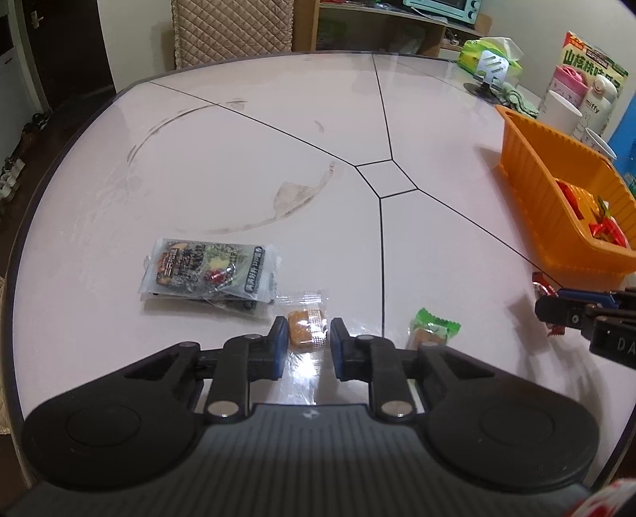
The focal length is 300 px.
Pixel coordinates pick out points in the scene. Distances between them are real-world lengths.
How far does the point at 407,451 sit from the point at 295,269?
0.527 feet

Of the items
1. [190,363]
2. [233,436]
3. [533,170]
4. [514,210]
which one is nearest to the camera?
[233,436]

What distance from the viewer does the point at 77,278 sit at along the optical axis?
0.18 meters

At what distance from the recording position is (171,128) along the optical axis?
0.965ft

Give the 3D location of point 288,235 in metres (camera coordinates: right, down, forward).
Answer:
(-0.017, -0.012, 0.218)

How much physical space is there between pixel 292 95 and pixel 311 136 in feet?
0.34

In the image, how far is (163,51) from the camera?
0.93 m

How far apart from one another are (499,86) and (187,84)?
1.783ft

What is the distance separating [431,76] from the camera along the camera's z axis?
47.1 cm

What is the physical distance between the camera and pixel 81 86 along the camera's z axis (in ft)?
5.71

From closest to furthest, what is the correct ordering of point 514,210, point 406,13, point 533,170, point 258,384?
point 258,384 → point 533,170 → point 514,210 → point 406,13

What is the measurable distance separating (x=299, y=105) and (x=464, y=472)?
0.37 metres

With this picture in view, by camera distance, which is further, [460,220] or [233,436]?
[460,220]

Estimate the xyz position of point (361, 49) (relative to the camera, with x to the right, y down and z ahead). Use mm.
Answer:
(250, -1004, 1213)

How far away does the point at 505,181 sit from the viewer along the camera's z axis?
290 millimetres

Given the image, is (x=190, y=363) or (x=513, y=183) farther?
(x=513, y=183)

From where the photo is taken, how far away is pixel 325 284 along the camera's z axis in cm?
19.7

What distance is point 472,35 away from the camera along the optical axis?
96.9cm

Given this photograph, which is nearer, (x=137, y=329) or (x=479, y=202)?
(x=137, y=329)

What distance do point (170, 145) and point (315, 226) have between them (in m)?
0.18

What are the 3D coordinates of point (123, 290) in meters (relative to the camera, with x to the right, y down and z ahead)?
(-0.133, 0.028, 0.180)

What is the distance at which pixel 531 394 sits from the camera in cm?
5.3

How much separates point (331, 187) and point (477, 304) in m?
0.15
